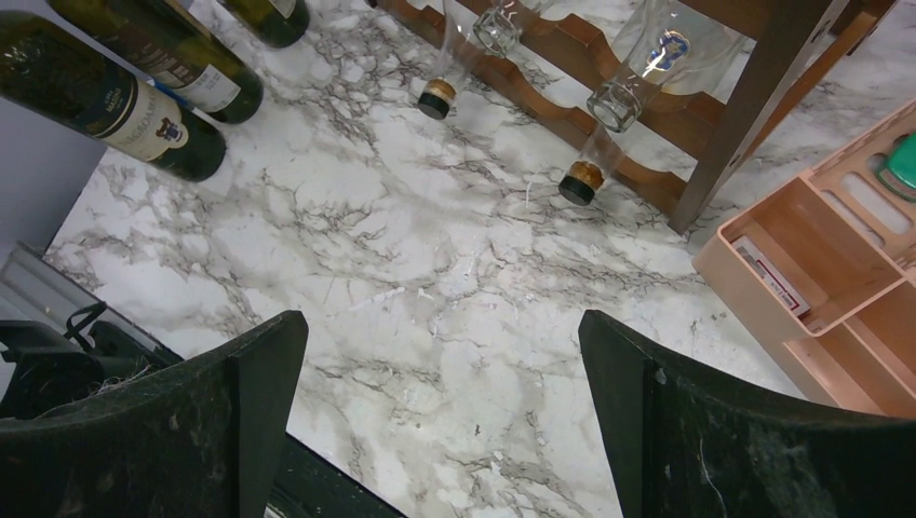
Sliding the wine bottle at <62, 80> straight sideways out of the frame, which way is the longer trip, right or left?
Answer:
Right
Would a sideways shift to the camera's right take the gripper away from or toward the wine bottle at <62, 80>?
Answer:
Away from
